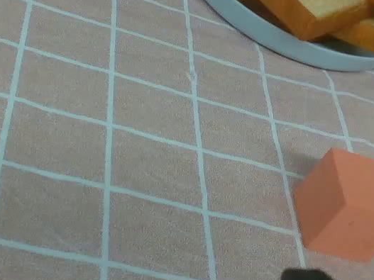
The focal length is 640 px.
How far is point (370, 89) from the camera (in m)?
0.442
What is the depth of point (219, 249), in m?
0.290
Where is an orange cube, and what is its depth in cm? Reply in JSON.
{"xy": [350, 205], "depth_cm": 28.2}
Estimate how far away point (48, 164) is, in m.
0.279
